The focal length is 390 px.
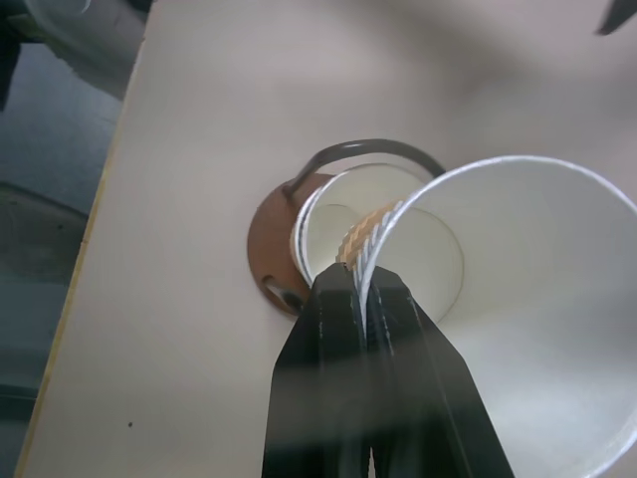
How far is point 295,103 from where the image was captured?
285 mm

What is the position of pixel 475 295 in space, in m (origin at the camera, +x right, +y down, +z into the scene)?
(0.057, 0.020, 0.137)

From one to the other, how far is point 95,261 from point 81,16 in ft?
0.858

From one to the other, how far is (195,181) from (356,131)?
0.121 metres

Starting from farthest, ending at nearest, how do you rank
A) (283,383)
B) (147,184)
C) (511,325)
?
(147,184), (511,325), (283,383)

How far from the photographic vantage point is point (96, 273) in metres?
0.255

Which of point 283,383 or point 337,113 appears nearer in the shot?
point 283,383

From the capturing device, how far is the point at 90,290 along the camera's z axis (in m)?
0.254

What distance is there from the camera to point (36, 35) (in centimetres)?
35.4

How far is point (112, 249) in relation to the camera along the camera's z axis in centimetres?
25.7

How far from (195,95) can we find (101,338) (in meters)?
0.175

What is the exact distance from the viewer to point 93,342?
25.3 cm

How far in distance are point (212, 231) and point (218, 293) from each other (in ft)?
0.139

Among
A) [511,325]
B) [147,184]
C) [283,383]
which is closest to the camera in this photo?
[283,383]

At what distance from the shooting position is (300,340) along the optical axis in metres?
0.066

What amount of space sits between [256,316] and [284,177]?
99mm

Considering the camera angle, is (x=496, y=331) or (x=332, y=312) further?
(x=496, y=331)

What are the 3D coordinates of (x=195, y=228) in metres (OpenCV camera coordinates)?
(-0.080, -0.007, 0.267)

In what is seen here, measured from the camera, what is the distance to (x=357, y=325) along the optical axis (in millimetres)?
67

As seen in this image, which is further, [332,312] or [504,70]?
[504,70]

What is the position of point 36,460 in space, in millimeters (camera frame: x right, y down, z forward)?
(-174, 139, 244)

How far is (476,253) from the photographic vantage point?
0.137 meters
